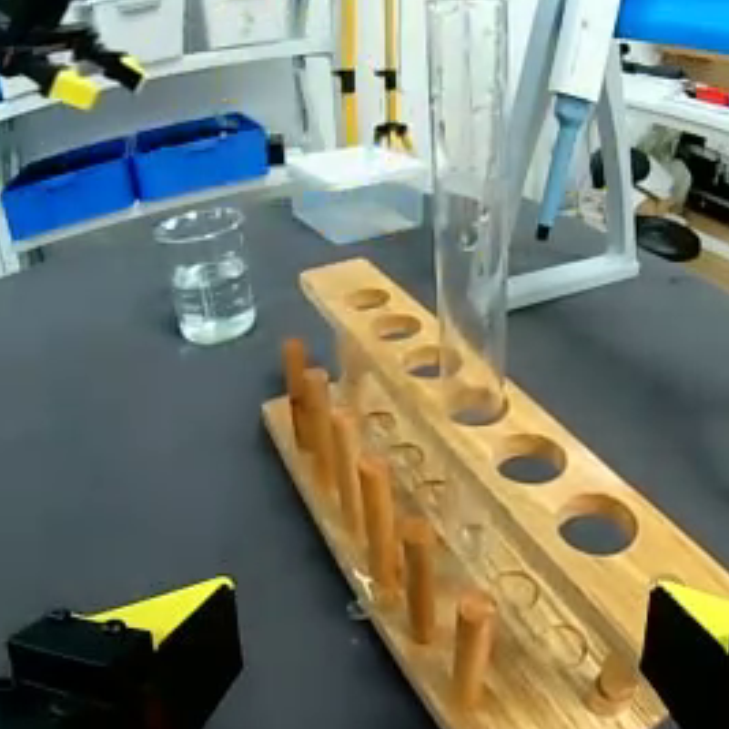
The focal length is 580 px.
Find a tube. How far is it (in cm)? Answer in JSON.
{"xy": [468, 28], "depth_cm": 11.5}
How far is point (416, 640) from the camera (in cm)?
18.9
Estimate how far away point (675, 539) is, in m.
0.140
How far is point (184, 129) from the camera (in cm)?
183.9
